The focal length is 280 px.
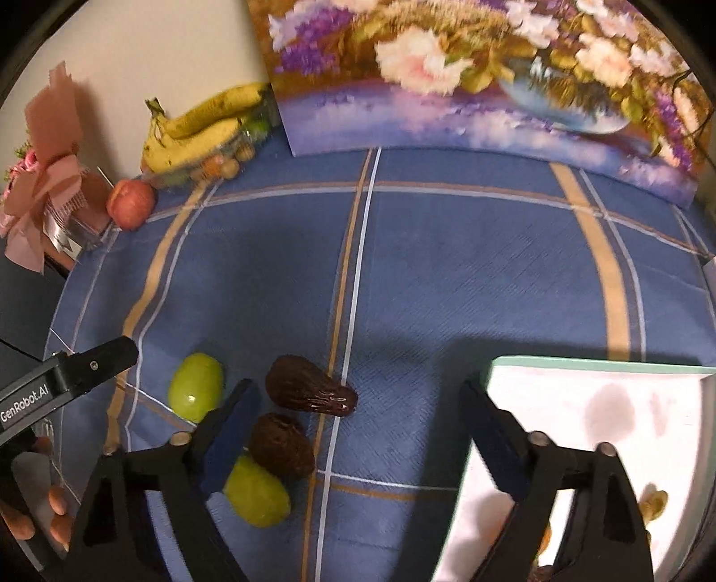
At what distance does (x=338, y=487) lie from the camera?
14.0 centimetres

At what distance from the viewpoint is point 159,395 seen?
7.27 inches

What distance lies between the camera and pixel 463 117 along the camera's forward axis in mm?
206

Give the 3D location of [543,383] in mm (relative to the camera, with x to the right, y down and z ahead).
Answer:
(116, 47, 137)

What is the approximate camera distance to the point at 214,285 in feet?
0.710

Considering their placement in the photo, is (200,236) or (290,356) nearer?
(290,356)

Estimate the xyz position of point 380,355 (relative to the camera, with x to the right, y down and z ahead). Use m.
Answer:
(0.014, 0.030, 0.168)

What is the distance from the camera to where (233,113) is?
23.4cm

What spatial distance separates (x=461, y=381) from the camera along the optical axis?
0.152m

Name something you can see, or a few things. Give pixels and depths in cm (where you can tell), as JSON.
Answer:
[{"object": "white tray", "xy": [595, 371]}, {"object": "green fruit", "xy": [195, 393], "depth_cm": 15.1}, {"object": "counter", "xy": [447, 268], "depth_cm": 18.1}]

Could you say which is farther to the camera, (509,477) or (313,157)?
(313,157)

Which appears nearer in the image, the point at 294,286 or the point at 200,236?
the point at 294,286

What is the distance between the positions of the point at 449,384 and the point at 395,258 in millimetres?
94

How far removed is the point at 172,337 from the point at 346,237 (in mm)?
177

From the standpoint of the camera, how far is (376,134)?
0.241 m

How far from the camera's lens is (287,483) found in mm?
145

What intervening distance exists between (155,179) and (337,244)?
0.972ft

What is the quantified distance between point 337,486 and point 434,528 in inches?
2.58
